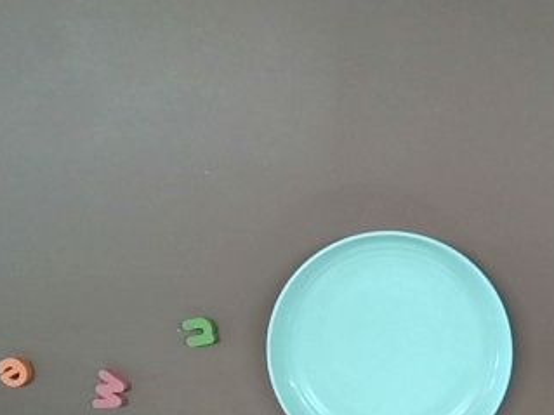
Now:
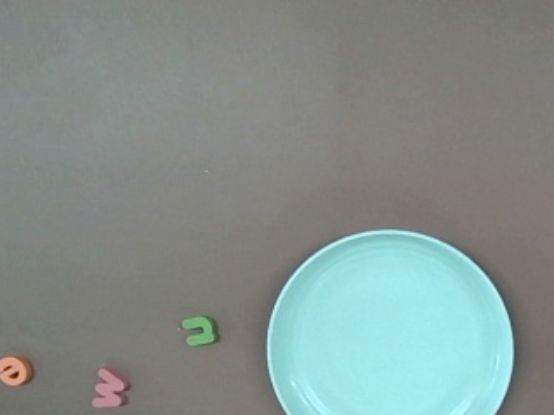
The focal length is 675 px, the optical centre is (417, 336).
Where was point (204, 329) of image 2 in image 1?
[203, 330]
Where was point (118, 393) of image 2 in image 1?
[119, 394]
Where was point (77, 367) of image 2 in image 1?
[77, 368]
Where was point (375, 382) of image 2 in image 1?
[375, 383]
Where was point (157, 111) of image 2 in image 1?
[157, 114]
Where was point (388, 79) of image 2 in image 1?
[387, 80]
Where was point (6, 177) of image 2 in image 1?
[6, 179]
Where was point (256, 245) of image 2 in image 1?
[255, 247]
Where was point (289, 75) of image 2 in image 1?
[288, 77]
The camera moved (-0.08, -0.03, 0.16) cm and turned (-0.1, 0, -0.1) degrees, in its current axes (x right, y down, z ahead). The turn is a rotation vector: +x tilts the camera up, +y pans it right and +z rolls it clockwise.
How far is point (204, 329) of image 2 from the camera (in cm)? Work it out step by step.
In image 1: (203, 330)
Lens distortion: small
Corrected for the turn = (203, 330) rotated by (0.1, 0, 0.1) degrees = (203, 328)
Disparity in x = 203 - 204 = -1 px, too small to triangulate
Estimated depth ~ 56.2 cm
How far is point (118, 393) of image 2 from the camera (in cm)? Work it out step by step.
In image 1: (119, 394)
Lens distortion: small
Corrected for the turn = (119, 394) rotated by (0.1, 0, 0.1) degrees = (119, 392)
Disparity in x = 119 - 118 = 1 px, too small to triangulate
Estimated depth ~ 57.9 cm
